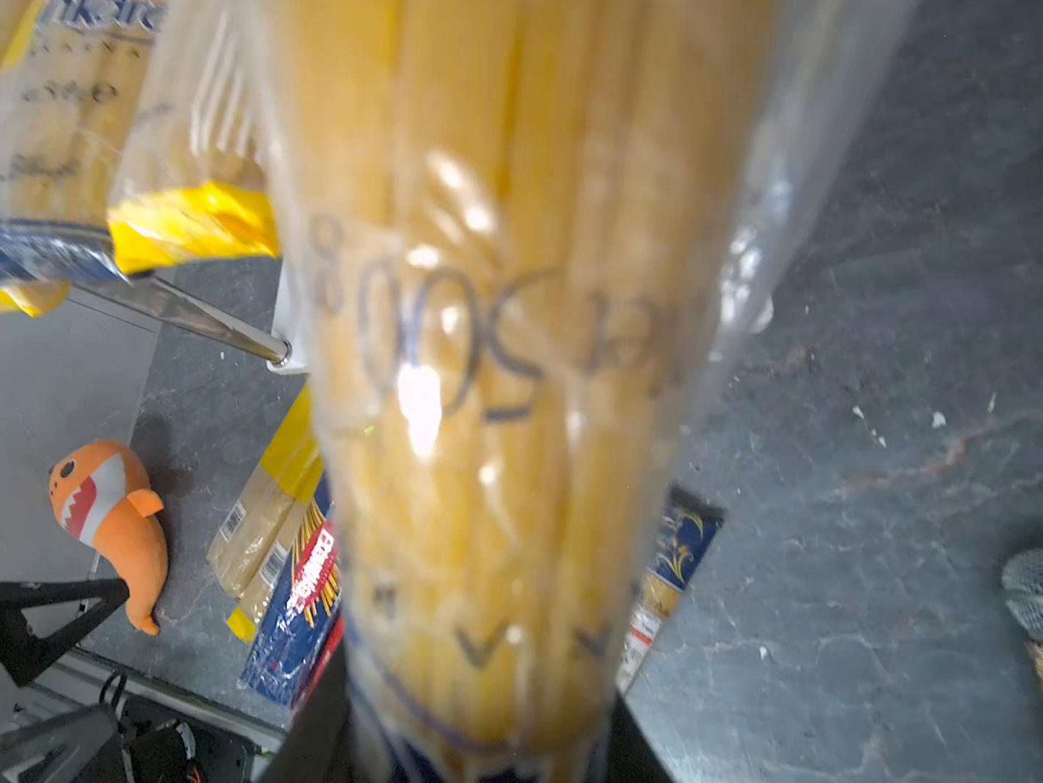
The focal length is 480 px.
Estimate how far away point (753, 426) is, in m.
0.403
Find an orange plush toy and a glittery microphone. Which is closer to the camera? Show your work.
Orange plush toy: at (104, 501), depth ≈ 58.4 cm
Glittery microphone: at (1037, 579), depth ≈ 29.6 cm
Compare the depths: 29.6 < 58.4
Closer to the camera: glittery microphone
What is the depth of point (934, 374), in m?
0.367
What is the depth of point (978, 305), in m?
0.368
